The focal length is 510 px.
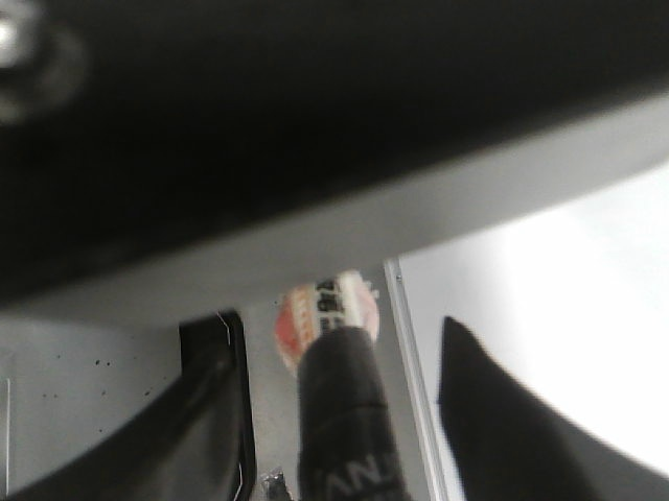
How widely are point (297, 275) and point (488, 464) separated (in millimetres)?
65

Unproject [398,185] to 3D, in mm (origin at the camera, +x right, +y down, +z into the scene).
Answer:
(14, -11, 104)

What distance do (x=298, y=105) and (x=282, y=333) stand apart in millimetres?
75

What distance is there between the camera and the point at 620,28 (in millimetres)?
97

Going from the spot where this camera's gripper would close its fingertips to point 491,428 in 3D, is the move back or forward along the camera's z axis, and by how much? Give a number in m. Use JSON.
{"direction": "back", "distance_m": 0.033}

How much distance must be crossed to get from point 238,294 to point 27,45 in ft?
0.233

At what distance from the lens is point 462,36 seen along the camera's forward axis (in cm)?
9.5

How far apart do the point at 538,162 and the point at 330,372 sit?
0.065 meters

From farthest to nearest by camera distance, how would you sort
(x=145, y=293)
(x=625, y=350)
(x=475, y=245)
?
(x=475, y=245) → (x=625, y=350) → (x=145, y=293)

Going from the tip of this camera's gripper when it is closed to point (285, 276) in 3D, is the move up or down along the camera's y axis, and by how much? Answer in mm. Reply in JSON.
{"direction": "up", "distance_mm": 22}

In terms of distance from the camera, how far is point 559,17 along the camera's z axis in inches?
3.77

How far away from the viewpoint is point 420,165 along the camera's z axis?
3.98 inches

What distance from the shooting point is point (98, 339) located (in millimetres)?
680

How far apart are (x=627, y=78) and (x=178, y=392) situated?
0.100 meters

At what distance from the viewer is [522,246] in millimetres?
344

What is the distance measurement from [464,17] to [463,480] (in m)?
0.088

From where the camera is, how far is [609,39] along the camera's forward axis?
3.83 inches

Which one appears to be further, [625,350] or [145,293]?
[625,350]

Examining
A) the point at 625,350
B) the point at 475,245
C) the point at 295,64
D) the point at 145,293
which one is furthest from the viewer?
the point at 475,245

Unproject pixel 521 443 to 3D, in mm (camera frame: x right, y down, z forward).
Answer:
(27, 29, 73)

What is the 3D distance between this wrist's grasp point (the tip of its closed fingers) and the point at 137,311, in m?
0.052

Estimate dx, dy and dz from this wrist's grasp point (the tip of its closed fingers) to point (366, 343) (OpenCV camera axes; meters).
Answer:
(0.006, -0.006, 0.012)

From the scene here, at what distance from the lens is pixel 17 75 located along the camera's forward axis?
0.098m

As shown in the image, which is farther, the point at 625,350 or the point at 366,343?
the point at 625,350

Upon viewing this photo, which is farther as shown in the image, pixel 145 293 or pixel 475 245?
pixel 475 245

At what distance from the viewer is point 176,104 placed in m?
0.098

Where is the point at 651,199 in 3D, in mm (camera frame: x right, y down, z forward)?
(173, -21, 280)
